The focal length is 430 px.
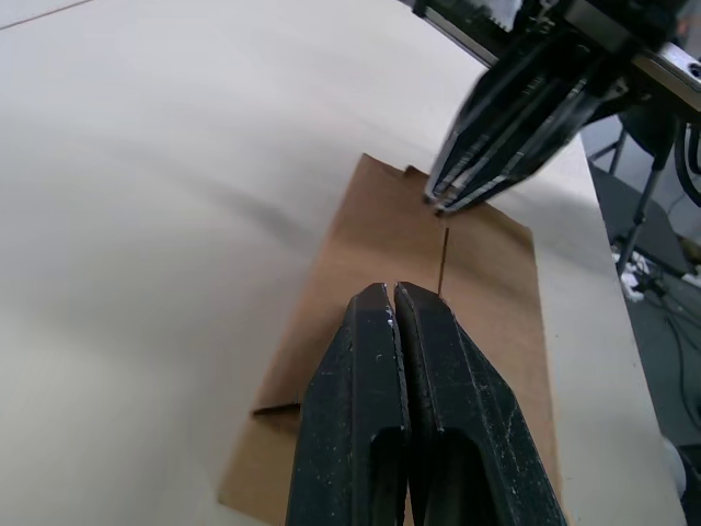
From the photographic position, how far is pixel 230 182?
208 mm

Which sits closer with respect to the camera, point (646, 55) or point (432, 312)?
point (432, 312)

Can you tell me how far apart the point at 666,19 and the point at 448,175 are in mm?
76

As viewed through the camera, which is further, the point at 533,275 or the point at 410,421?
the point at 533,275

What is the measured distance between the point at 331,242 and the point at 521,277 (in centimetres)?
6.4

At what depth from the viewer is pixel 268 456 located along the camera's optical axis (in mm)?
89

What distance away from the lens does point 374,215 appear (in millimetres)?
129

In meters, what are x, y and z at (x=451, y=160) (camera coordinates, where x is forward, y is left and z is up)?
(0.117, -0.028, 0.028)

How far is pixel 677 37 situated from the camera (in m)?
0.122

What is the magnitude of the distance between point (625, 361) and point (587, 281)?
0.061 metres

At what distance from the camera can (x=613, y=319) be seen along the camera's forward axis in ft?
0.856

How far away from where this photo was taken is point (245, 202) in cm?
20.3

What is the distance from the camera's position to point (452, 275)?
12.5cm

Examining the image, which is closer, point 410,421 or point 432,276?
point 410,421

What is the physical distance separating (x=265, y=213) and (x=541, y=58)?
128mm

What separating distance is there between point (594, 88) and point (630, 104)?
0.022m

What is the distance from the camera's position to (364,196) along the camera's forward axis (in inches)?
5.29

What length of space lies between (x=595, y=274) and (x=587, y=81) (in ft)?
0.649

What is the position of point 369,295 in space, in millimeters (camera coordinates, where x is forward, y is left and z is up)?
(85, -4, -6)

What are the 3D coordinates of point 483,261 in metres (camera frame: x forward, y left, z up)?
(0.136, -0.042, 0.001)

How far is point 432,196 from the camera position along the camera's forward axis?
0.390 feet
